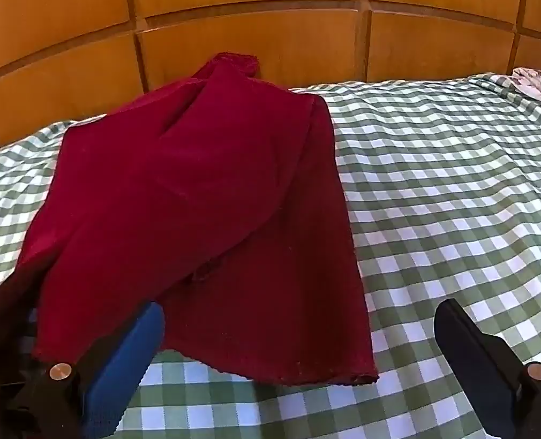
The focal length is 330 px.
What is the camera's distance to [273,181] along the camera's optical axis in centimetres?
25.3

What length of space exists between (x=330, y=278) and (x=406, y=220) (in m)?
0.113

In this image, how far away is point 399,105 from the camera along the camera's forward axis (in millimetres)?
451

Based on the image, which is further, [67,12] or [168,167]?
[67,12]

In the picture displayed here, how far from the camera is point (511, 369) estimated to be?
0.205ft

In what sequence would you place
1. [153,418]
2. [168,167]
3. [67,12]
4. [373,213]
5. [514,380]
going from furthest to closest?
1. [67,12]
2. [373,213]
3. [168,167]
4. [153,418]
5. [514,380]

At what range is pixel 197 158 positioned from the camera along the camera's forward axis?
236 mm

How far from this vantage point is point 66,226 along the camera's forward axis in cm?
21.2

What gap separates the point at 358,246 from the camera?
259mm

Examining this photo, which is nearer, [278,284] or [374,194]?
[278,284]

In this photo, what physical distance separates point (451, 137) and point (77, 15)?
0.624m

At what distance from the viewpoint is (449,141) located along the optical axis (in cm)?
37.5

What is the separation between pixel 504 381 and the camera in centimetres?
6.0

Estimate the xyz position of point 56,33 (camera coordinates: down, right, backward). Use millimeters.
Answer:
(-321, -390, -430)

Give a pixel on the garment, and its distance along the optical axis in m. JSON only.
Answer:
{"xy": [204, 206], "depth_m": 0.221}

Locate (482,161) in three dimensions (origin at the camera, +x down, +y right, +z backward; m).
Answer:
(-0.070, 0.257, -0.340)

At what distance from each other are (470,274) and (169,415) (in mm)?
240

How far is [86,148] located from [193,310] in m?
0.190
